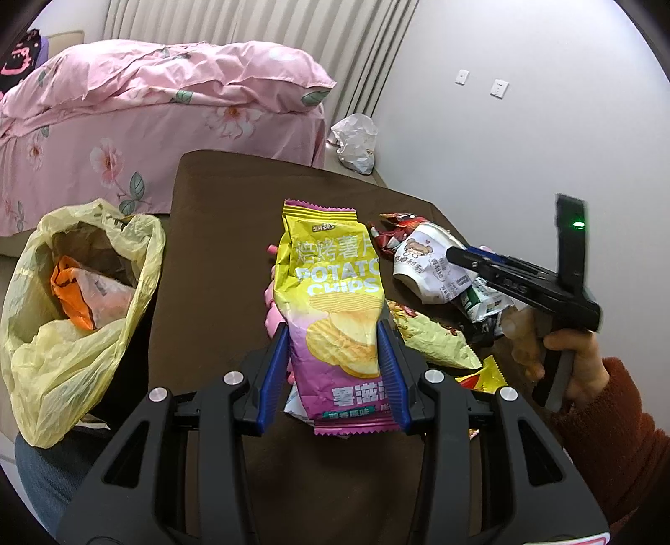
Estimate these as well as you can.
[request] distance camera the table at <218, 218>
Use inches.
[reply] 10.1in.
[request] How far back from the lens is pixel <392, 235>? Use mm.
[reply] The camera is 327mm from pixel <392, 235>.
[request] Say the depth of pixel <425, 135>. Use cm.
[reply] It's roughly 129.4cm from the lens.
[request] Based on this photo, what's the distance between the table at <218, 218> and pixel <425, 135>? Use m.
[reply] I'd say 1.431m.
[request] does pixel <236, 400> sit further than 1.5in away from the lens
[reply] yes
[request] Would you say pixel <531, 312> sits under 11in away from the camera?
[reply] yes
